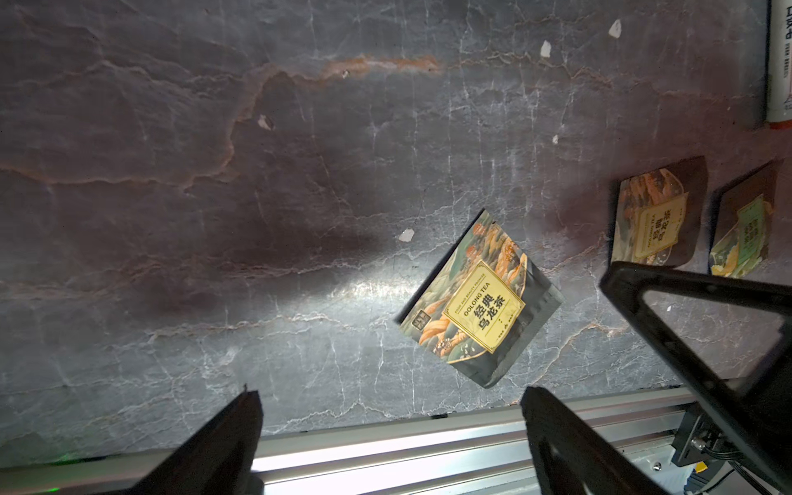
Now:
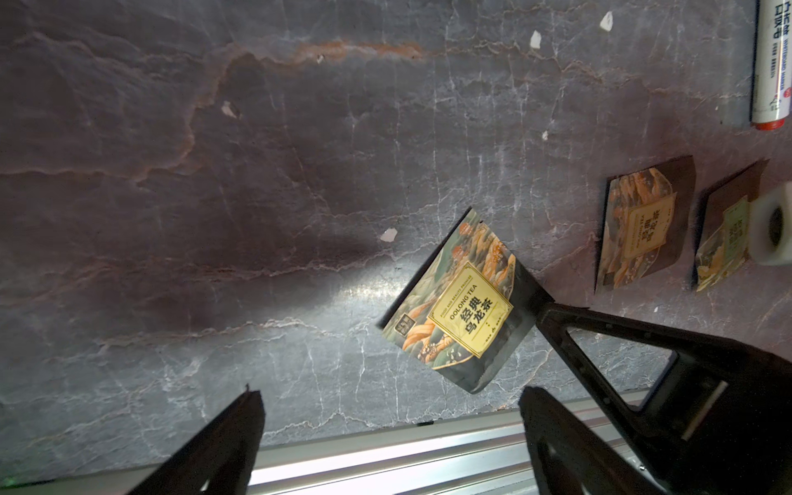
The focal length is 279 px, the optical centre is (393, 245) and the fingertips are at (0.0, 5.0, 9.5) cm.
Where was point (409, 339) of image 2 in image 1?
[425, 334]
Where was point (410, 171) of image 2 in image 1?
[426, 175]
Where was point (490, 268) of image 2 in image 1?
[503, 266]
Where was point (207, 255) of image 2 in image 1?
[243, 254]
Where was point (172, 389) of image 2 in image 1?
[210, 376]
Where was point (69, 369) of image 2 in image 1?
[123, 356]
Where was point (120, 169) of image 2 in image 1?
[170, 178]
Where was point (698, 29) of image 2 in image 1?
[708, 33]
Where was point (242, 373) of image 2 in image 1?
[272, 363]
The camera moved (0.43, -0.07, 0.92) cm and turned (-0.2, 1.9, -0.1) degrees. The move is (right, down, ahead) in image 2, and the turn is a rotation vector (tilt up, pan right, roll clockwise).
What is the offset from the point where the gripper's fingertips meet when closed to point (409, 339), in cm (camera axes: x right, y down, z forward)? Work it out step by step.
Match in image 1: (425, 334)
Lens distortion: small
Corrected for the turn = (425, 334) rotated by (0.2, -1.9, 0.1) degrees = (415, 333)
Parallax in x = 415 - 409 = 6 px, too small to triangulate
Estimated depth: about 15.5 cm
Right of the camera: about 0.9 cm
Down from the camera: about 4.9 cm
Offset = (right, down, depth) - fingertips = (0.9, 4.9, 15.5) - (0.0, 5.0, 9.5) = (0.9, -0.1, 6.0) cm
Between the fingers? no
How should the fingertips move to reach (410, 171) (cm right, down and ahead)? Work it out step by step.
Match in image 1: (426, 175)
Lens distortion: small
Corrected for the turn = (426, 175) rotated by (0.2, -1.9, 0.1) degrees = (417, 174)
Parallax in x = 417 - 410 = 7 px, too small to triangulate
Estimated depth: about 13.3 cm
Right of the camera: about 0.8 cm
Down from the camera: about -3.3 cm
Offset = (right, down, depth) - fingertips = (0.8, -3.3, 13.3) - (0.0, 5.0, 9.5) = (0.8, -8.3, 3.8) cm
Between the fingers? no
